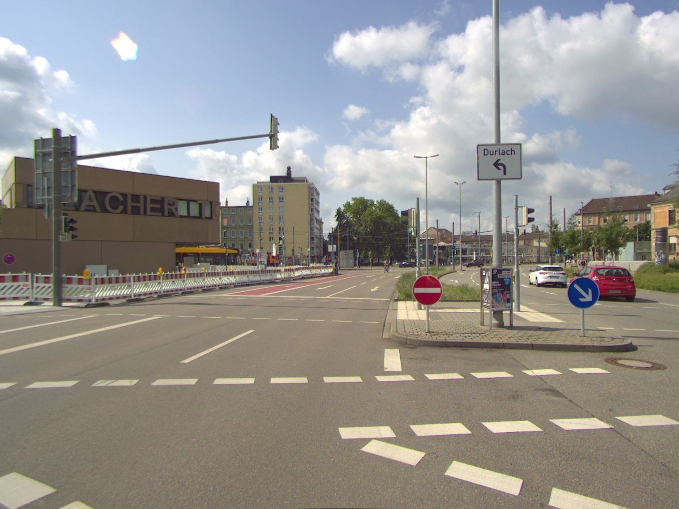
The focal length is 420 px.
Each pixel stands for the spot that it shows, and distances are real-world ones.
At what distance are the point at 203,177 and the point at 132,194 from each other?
210 inches

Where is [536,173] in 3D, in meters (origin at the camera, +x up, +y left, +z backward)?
(1.64, -4.11, -8.71)

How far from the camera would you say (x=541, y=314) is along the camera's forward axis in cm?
1140

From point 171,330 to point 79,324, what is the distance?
2502mm

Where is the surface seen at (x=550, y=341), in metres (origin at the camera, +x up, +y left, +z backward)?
(-1.53, -3.85, -7.55)

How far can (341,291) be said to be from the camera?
2020cm

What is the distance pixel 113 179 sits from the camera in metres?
28.3

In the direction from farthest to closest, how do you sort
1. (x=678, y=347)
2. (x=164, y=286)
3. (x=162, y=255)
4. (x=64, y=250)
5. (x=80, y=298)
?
(x=162, y=255)
(x=64, y=250)
(x=164, y=286)
(x=80, y=298)
(x=678, y=347)

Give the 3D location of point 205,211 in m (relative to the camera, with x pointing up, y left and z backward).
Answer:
(3.19, 10.51, -32.84)

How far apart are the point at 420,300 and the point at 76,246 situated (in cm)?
2608

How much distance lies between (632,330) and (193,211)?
97.2ft

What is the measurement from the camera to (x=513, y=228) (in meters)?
13.0

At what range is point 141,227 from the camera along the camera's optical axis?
29495 mm

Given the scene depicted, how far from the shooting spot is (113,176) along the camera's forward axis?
2832cm

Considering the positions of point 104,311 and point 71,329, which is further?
point 104,311

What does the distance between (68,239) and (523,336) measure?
2791cm

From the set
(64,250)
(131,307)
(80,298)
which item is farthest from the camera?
(64,250)

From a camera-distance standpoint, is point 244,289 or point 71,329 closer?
point 71,329

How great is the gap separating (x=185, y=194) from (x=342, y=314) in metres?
24.0

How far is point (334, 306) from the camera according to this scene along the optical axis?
521 inches

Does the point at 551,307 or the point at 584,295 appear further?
the point at 551,307

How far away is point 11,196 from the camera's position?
82.2ft

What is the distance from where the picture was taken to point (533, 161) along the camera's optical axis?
8.53 meters
